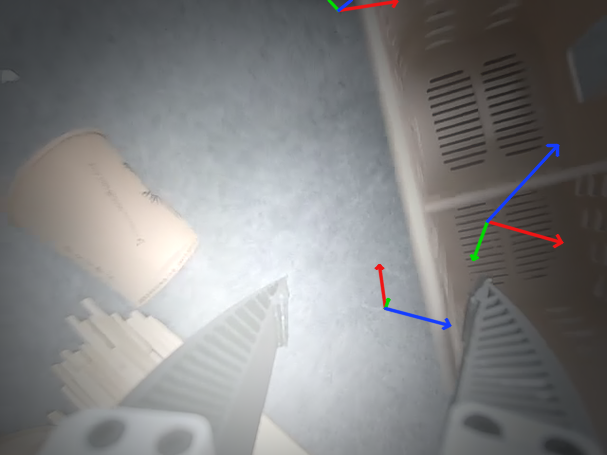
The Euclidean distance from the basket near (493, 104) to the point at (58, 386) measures 34 cm.
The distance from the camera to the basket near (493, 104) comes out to 23 cm.
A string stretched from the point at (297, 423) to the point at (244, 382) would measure 20 cm.
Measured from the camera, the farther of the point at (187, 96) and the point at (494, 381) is the point at (187, 96).
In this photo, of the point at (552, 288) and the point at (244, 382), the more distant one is the point at (552, 288).
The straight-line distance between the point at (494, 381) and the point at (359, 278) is 18 cm.
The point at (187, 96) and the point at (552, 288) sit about 24 cm from each other.
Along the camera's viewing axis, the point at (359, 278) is 26 cm out.
